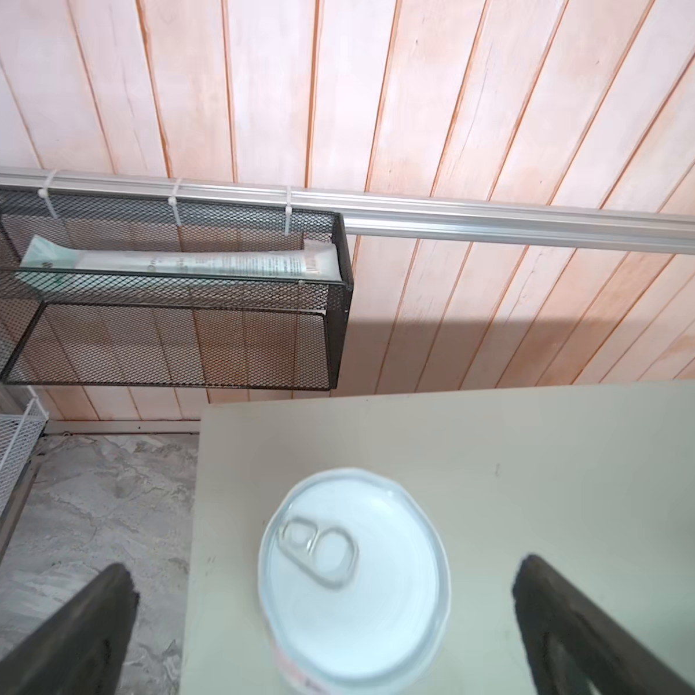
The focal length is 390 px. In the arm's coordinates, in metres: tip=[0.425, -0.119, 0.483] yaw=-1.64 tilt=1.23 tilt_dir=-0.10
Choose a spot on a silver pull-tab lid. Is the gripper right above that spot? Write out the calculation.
Silver pull-tab lid: at (353, 577)
Where the gripper would land: (306, 639)
Gap right in the picture ≈ 0.018 m
Gap up in the picture ≈ 0.018 m
Picture right, in the arm's axes = (cos(yaw), sin(yaw)) = (cos(-1.64), sin(-1.64)) = (-0.069, -0.998)
Picture up, in the arm's axes = (-sin(yaw), cos(yaw)) = (0.998, -0.069)
Move = gap right × picture right + gap up × picture up = 0.018 × (-0.069, -0.998) + 0.018 × (0.998, -0.069) = (0.017, -0.019) m
Goal = tip + move = (0.425, -0.119) + (0.017, -0.019) = (0.442, -0.138) m
Distance to move = √(0.017² + (-0.019)²) = 0.025 m
Lined up (within 0.02 m)? 0.025 ≥ 0.02, so no
